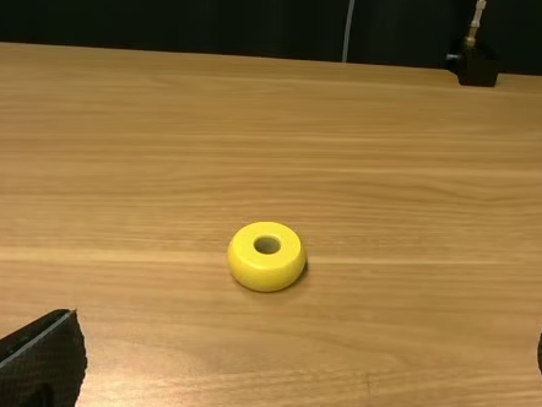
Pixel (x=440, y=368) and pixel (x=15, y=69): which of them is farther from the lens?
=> pixel (x=15, y=69)
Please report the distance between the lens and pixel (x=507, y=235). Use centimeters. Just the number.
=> 34.6
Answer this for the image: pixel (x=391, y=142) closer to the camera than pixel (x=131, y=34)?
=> Yes.
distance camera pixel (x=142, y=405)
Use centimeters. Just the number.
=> 23.6
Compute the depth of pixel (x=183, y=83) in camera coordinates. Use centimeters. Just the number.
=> 52.1
